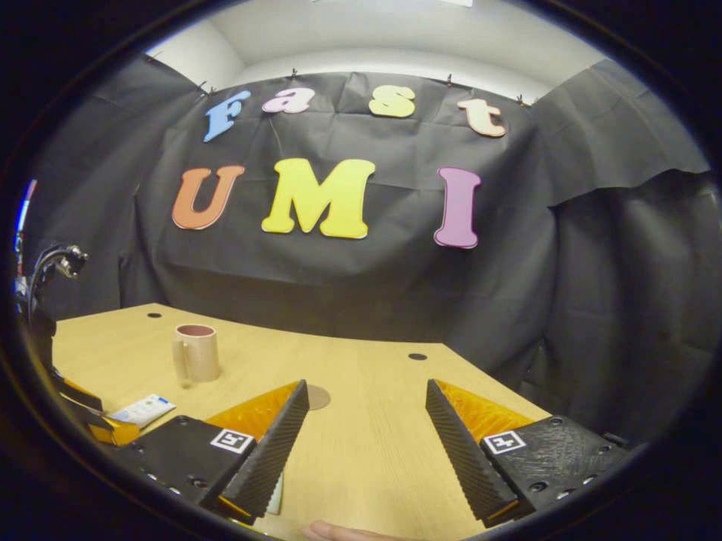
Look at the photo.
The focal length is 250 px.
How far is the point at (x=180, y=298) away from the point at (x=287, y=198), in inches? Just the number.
24.2

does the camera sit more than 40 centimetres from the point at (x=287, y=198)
yes

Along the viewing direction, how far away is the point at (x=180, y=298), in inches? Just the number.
29.8

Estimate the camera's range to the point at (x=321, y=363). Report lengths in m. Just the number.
0.544

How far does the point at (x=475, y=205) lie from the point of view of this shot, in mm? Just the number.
774

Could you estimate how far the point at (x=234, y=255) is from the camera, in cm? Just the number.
77.1

